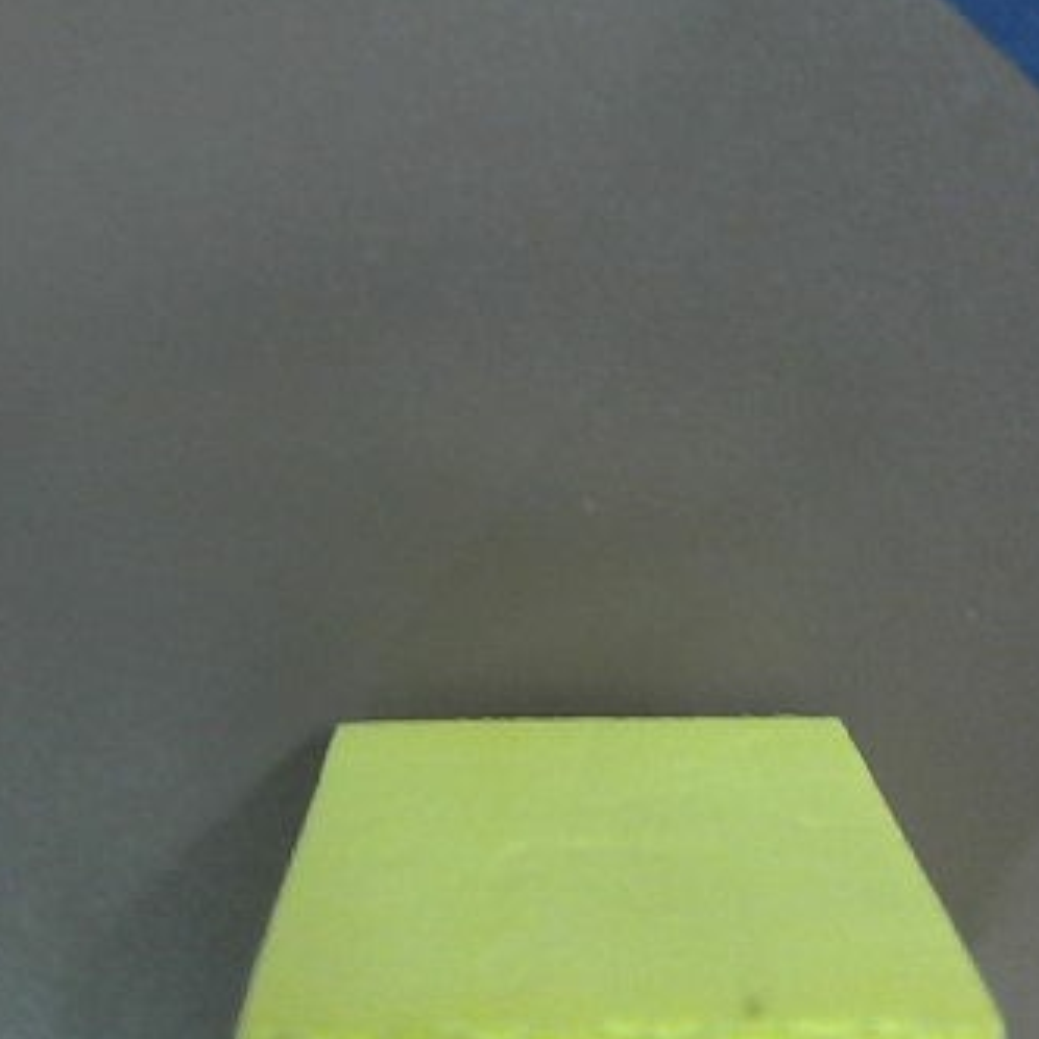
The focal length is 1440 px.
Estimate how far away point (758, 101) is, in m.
0.166
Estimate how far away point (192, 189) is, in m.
0.172
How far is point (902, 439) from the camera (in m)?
0.172
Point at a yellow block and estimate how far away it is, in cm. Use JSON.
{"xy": [564, 940], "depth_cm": 12.1}
